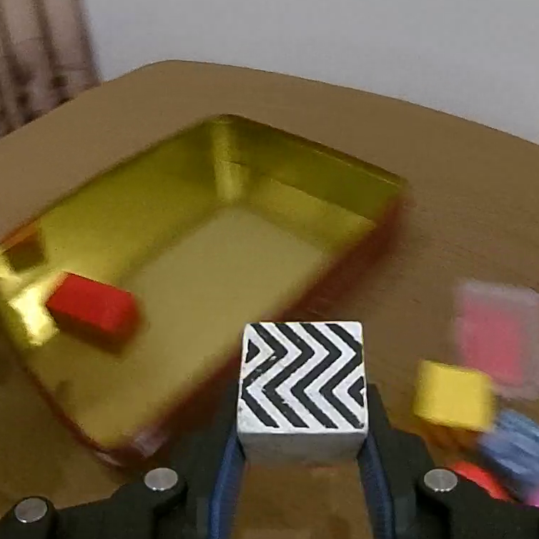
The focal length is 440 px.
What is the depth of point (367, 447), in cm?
9.5
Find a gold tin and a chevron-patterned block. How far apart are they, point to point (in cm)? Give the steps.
Gold tin: pixel (307, 162), depth ≈ 33.3 cm
Chevron-patterned block: pixel (304, 391), depth ≈ 10.2 cm
Difference in the image plane ≈ 11.2 cm
Depth difference = 33.3 - 10.2 = 23.1 cm
Total distance = √(difference in the image plane² + depth difference²) = √(11.2² + 23.1²) = 25.7 cm
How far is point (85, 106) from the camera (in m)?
0.555
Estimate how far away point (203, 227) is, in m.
0.338
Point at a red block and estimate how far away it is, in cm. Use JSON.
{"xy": [93, 314], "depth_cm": 24.2}
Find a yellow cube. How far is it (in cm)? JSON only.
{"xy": [452, 391], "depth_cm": 19.7}
